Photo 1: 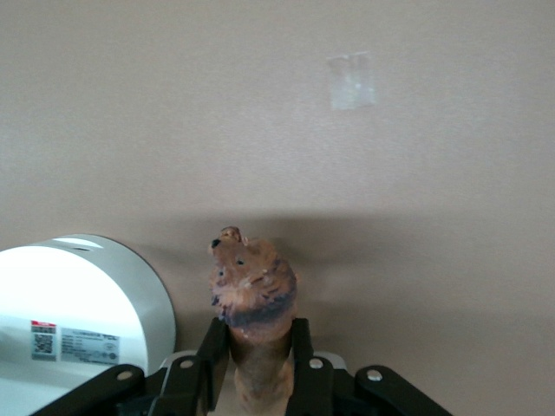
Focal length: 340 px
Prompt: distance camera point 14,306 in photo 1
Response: 183 mm

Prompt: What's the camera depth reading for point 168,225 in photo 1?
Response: 203 mm

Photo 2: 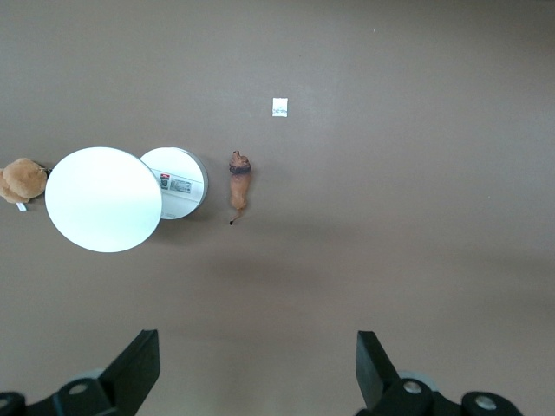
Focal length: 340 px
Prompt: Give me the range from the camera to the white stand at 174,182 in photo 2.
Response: 551 mm

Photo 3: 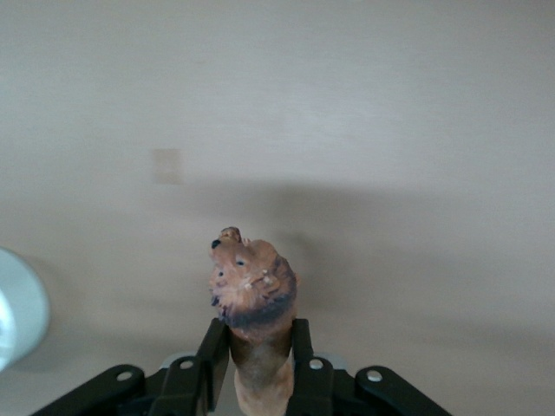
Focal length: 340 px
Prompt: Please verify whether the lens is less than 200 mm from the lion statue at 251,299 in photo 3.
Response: Yep

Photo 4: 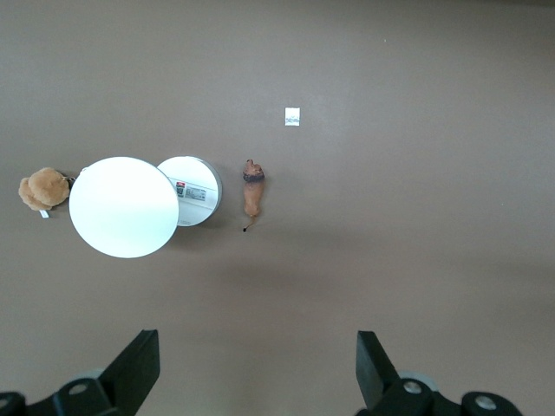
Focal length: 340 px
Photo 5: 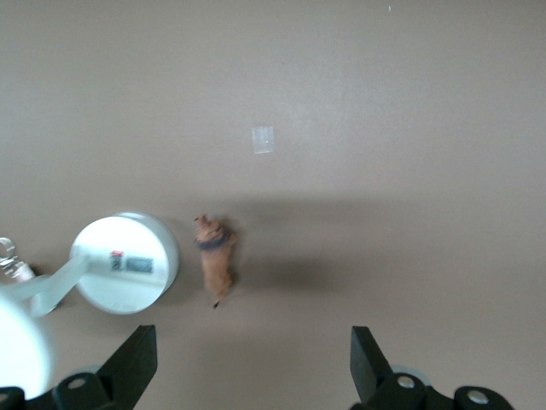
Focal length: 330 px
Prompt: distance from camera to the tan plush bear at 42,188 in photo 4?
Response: 555 mm

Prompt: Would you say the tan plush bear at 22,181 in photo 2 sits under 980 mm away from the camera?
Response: Yep

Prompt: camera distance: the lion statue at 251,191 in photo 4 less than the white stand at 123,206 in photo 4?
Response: Nope

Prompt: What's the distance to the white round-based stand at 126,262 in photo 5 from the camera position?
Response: 392 mm

